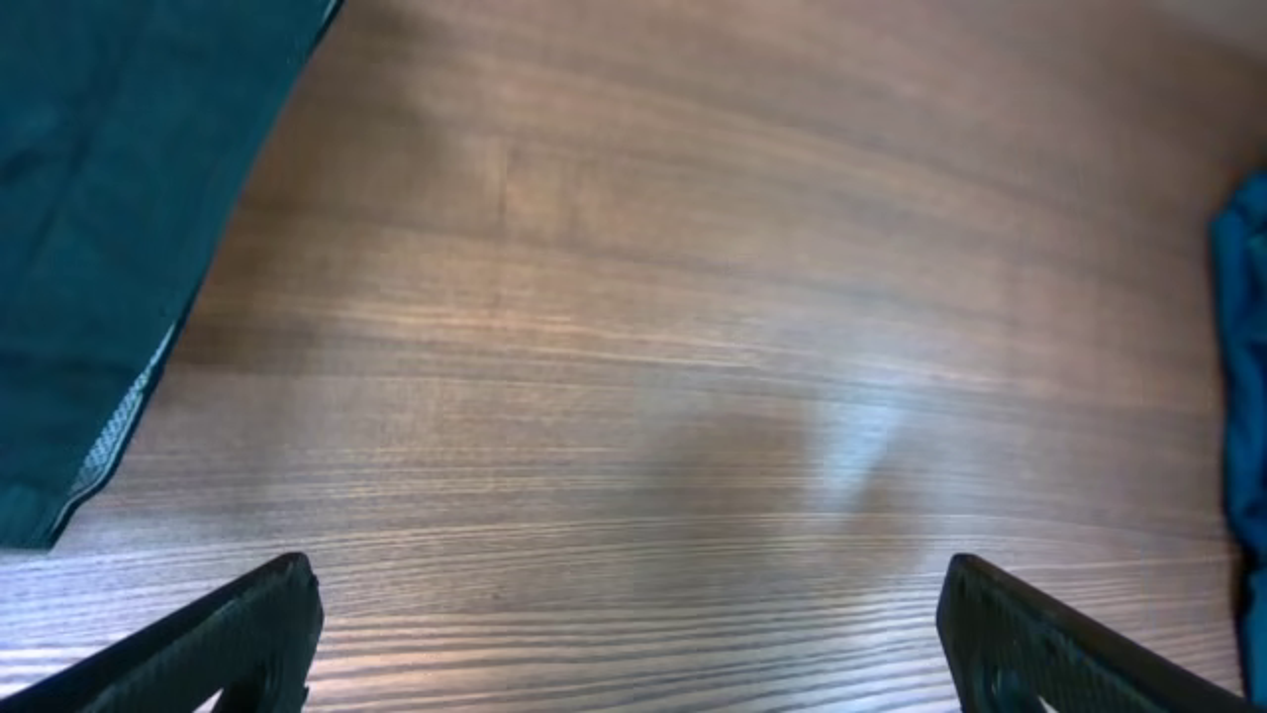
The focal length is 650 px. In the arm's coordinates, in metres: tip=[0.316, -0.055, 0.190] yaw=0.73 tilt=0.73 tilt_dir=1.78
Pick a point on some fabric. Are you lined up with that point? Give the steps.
Fabric: at (147, 82)
Going straight down, the gripper lands at: (440, 500)
Offset right in the picture ≈ -0.098 m
Offset up in the picture ≈ 0.119 m
Picture right, in the arm's axes = (cos(yaw), sin(yaw)) = (cos(0.73), sin(0.73)) = (0.745, 0.667)
Picture up, in the arm's axes = (-sin(yaw), cos(yaw)) = (-0.667, 0.745)
Move = offset right · picture right + offset up · picture up = -0.098 · (0.745, 0.667) + 0.119 · (-0.667, 0.745) = (-0.152, 0.023) m
New position = tip + move = (0.316, -0.055) + (-0.152, 0.023) = (0.164, -0.032) m
Length of the move = √((-0.152)² + 0.023²) = 0.154 m
Lined up (within 0.02 m)? 0.154 ≥ 0.02, so no
